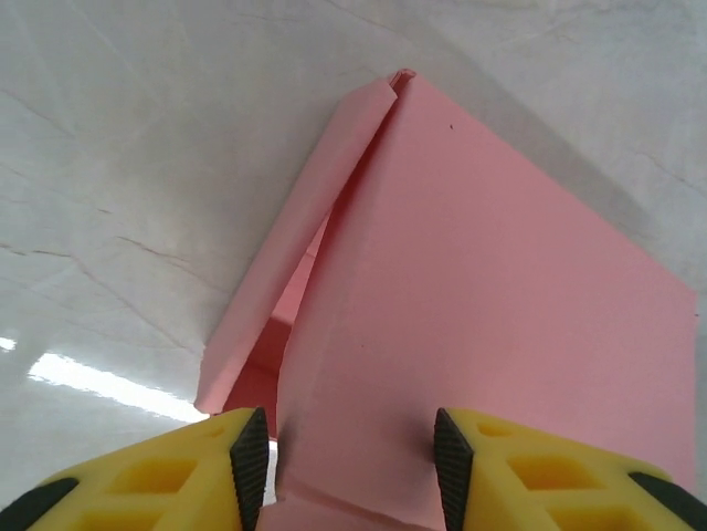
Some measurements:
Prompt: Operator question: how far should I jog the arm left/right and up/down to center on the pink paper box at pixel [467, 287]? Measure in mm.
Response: Right: 29 mm and up: 20 mm.

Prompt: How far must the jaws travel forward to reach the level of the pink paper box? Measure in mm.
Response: Around 28 mm.

